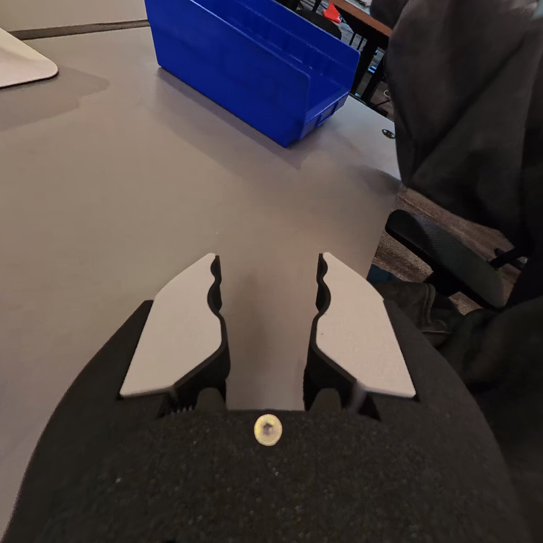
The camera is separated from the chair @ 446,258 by 387 millimeters.
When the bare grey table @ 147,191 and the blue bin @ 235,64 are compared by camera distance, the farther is the blue bin.
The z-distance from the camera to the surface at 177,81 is 380 millimeters.
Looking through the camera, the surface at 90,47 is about 359 millimeters away.
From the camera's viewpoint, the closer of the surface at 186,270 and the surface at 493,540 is the surface at 493,540.
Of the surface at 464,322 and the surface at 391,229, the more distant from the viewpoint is the surface at 391,229.
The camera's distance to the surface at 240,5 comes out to 424 millimeters.
